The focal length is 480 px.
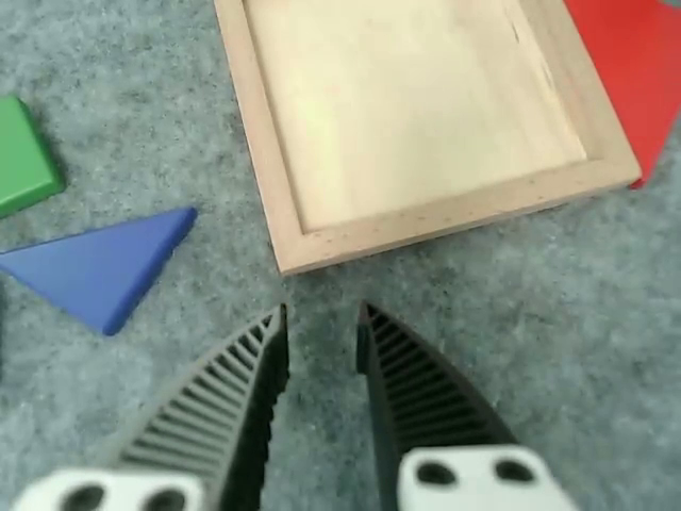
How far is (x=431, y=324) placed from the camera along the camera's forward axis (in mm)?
153

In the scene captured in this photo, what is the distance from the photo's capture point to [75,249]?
0.152m

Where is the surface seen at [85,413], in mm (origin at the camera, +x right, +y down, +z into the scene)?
(-78, 48, 147)

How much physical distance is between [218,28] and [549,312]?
157mm

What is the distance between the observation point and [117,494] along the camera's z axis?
70 millimetres

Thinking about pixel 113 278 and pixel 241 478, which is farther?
pixel 113 278

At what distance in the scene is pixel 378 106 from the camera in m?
0.171

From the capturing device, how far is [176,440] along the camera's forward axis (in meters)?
0.085

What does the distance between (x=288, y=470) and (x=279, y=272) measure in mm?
60

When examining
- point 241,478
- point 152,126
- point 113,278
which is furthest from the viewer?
point 152,126

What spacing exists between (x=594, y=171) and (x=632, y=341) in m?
0.055

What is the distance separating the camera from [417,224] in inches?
6.08

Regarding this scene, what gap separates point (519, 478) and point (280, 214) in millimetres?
104

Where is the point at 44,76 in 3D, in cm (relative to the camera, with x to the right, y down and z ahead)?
(-11.0, -6.7, 17.9)

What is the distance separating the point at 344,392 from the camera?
5.82 inches

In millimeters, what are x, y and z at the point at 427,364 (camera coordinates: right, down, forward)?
(19, 23, 103)

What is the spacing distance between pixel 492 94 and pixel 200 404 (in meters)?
0.142

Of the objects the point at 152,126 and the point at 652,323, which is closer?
the point at 652,323

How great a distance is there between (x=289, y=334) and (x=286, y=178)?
0.051m

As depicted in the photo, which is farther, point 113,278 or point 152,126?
point 152,126

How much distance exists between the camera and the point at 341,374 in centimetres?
14.9

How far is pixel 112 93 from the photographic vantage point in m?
0.177

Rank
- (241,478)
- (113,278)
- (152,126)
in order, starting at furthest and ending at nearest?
(152,126) → (113,278) → (241,478)
